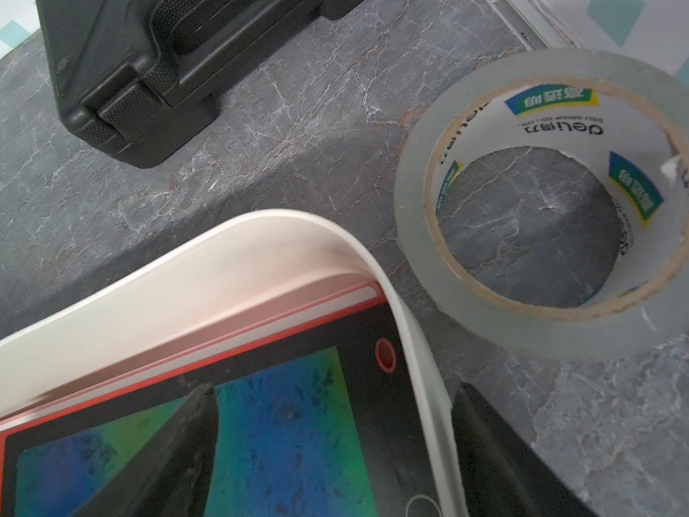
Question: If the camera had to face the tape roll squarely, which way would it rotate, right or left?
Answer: Right.

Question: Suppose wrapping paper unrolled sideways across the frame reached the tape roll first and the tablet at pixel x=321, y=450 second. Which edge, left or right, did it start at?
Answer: Right.

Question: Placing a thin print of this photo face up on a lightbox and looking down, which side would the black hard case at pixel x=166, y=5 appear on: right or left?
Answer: Left.

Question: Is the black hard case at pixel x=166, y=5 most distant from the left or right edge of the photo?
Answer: Right.

